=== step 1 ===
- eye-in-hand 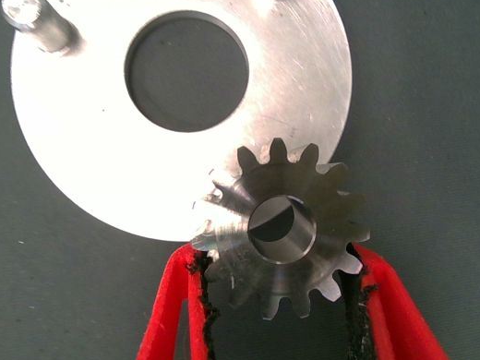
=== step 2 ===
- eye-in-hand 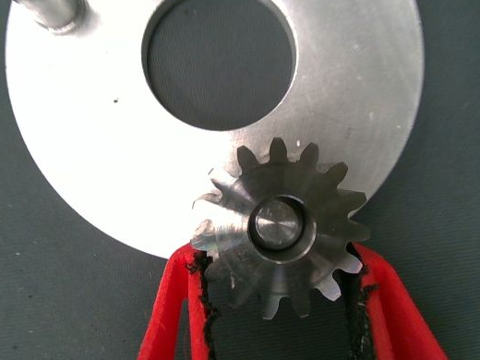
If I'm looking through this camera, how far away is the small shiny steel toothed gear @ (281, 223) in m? 0.081
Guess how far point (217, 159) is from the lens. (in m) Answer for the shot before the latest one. 0.141
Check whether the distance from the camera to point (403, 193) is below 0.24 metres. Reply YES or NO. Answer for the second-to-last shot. YES
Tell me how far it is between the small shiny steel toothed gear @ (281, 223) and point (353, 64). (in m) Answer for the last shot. 0.068
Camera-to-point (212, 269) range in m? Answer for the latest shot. 0.086
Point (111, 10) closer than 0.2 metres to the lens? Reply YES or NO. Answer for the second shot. YES
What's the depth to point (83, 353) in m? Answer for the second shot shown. 0.122
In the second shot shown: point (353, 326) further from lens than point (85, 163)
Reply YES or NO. NO
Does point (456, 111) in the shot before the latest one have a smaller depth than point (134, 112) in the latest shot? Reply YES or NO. NO
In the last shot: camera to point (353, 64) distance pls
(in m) 0.119
